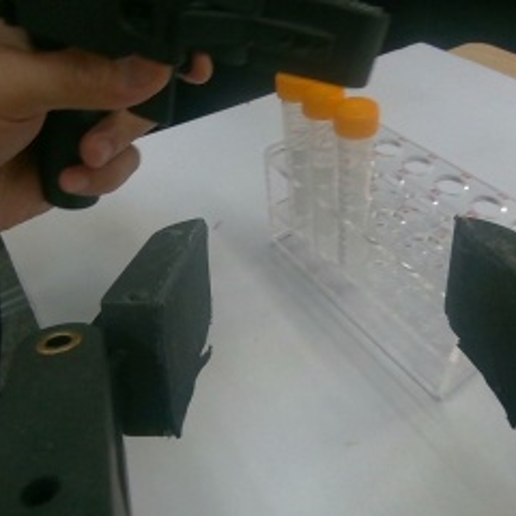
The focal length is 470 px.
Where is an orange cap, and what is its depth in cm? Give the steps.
Position in the image: (357, 108)
Edges: (334, 118), (377, 118)
Apparent size = 377 − 334 = 43 px
Actual size ≈ 1.9 cm
Distance from the camera = focal length × actual size ÷ apparent size = 470 × 1.9 ÷ 43 = 20.8 cm
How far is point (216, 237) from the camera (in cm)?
32.9
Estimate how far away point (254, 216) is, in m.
0.344
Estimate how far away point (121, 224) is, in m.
0.341
